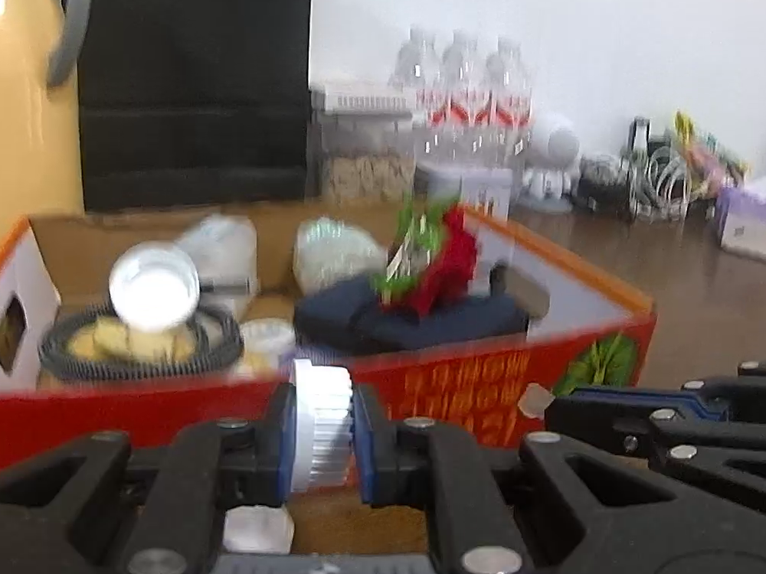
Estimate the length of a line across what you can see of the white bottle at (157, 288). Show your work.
Physical size ≈ 4.3 cm
Opposite edges: (108, 288), (200, 288)
Apparent size = 200 − 108 = 92 px
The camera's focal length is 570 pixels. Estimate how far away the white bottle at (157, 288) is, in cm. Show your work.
Distance = focal length × physical size ÷ apparent size = 570 × 4.3 ÷ 92 = 26.6 cm
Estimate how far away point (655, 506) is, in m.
0.07
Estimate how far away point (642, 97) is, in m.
0.81
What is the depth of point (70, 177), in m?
0.43
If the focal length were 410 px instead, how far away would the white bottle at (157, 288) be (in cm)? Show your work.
Distance = focal length × physical size ÷ apparent size = 410 × 4.3 ÷ 92 = 19.2 cm
